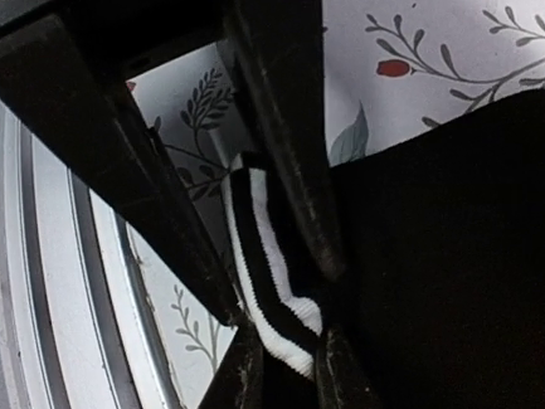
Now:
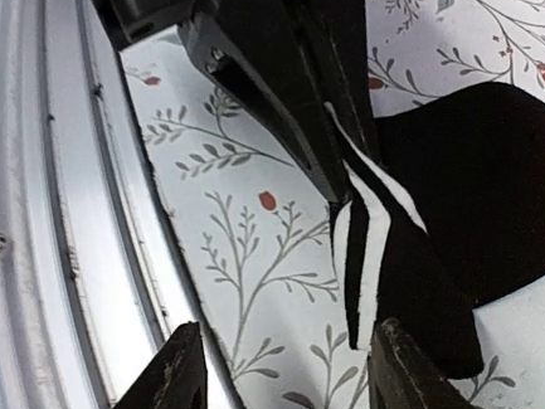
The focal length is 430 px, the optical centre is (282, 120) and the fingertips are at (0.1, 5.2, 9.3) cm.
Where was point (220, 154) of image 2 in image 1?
[196, 181]
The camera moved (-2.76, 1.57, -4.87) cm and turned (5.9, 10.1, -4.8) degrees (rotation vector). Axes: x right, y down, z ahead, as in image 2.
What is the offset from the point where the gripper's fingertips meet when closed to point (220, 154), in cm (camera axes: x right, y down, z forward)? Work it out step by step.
In image 1: (196, 181)
Lens distortion: small
With the camera's turn undone = (196, 181) rotated by (-5.9, -10.1, 4.8) degrees = (104, 220)
Shift in x = 104 − 220 = -116 px
Pixels from centre = 104 − 282 = -178 px
Depth = (focal length × move right − pixels from centre × move ahead) ÷ shift = (430 × (-2.76) − (-178) × (-4.87)) ÷ (-116) = (-1186.8 − 866.86) ÷ (-116) = -2053.66 ÷ (-116) = 17.7 cm
Right of the camera = (x − centre x) × depth ÷ focal length = (220 − 282) × 17.7 ÷ 430 = -2.6 cm
Down from the camera = (y − centre y) × depth ÷ focal length = (154 − 120) × 17.7 ÷ 430 = 1.4 cm
Offset = (right, down, depth) − fingertips = (-2.6, 1.4, 17.7) − (0.1, 5.2, 9.3) = (-2.7, -3.8, 8.4) cm
Between the fingers? no
